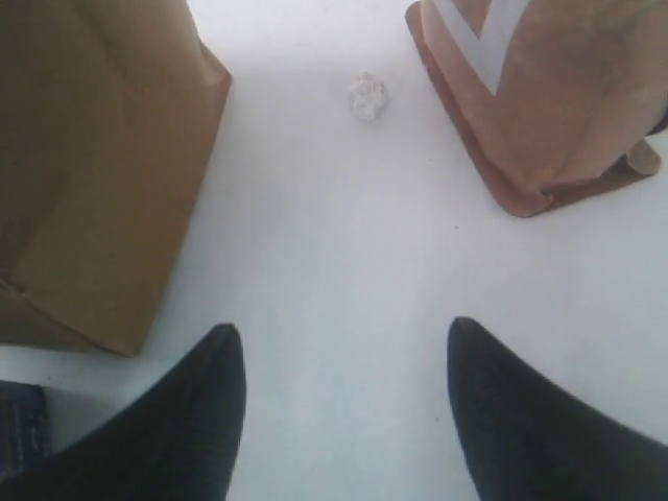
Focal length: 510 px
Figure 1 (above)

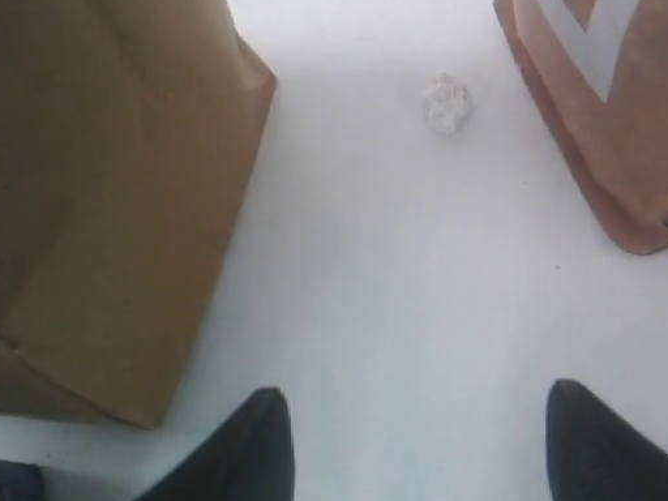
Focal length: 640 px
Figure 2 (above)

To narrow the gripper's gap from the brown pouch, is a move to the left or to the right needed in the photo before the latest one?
Left
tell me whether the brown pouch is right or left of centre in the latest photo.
Left
